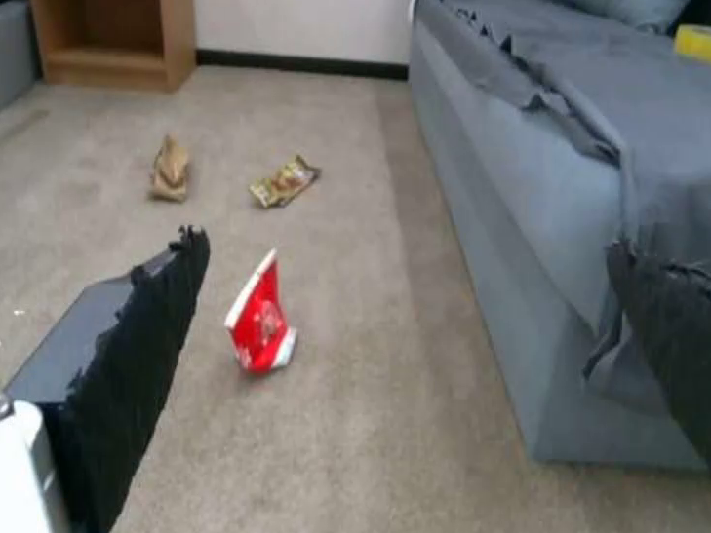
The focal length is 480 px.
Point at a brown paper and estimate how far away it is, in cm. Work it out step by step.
Position in the image: (171, 164)
Endpoints: (168, 200), (173, 138)
Span in the image = sqrt((173 - 168)^2 + (200 - 138)^2) = 62 px
Actual span ≈ 14.4 cm
Distance from the camera = focal length * actual span / span in the image = 480 * 14.4 / 62 = 111.5 cm
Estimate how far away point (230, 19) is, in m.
1.780
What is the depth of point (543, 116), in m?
0.554
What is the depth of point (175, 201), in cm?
102.2
